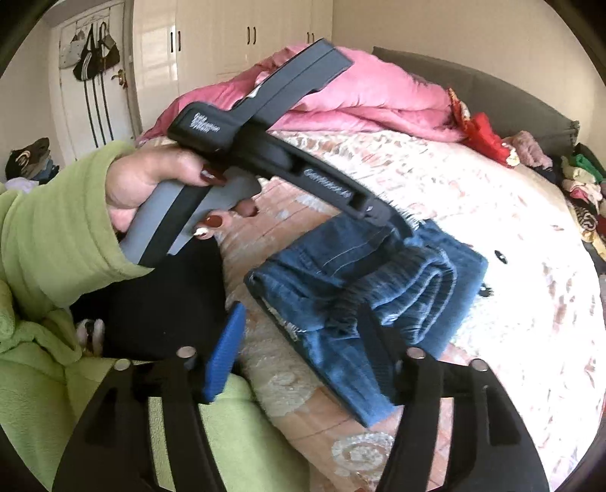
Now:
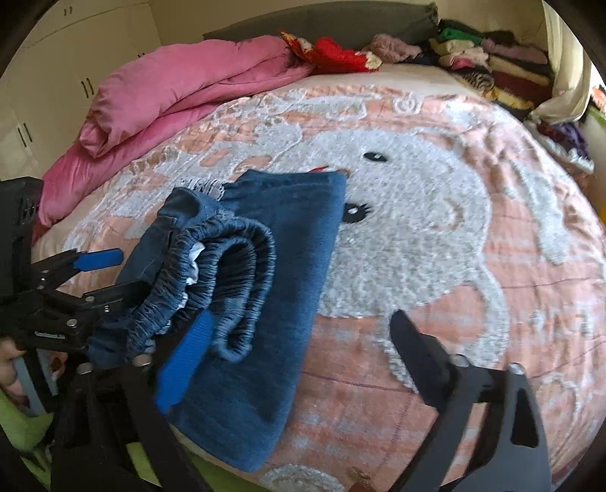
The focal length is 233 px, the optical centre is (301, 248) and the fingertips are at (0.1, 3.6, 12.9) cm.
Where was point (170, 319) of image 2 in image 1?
[393, 299]
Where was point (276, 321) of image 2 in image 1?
[432, 331]
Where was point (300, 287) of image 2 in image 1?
[451, 319]
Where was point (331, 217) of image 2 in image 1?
[476, 286]
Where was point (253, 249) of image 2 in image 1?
[440, 282]
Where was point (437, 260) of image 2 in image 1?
[512, 343]
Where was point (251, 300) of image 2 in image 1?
[433, 312]
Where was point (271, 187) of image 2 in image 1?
[448, 244]
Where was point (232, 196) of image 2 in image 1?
[422, 234]
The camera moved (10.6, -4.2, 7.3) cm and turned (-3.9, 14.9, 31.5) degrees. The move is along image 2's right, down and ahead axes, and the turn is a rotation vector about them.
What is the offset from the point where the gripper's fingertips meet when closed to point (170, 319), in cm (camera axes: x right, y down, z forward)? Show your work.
In image 1: (393, 299)
Lens distortion: too large to triangulate
Estimated depth ≈ 11.1 cm
Right of the camera ≈ -7.3 cm
Down from the camera ≈ 3.9 cm
Offset = (right, down, depth) - fingertips = (-7.3, 3.9, 11.1) - (0.1, 3.6, 12.9) = (-7.4, 0.3, -1.8) cm
Between the fingers? no
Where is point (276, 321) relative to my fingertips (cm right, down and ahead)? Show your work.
In image 1: (432, 331)
Lens distortion: too large to triangulate
Estimated depth ≈ 14.0 cm
Right of the camera = (x - centre x) * depth / focal length = (276 - 301) * 14.0 / 233 = -1.5 cm
Down from the camera = (y - centre y) * depth / focal length = (321 - 248) * 14.0 / 233 = 4.4 cm
Offset = (right, down, depth) - fingertips = (-1.5, 4.4, 14.0) - (0.1, 3.6, 12.9) = (-1.6, 0.8, 1.1) cm
Between the fingers? maybe
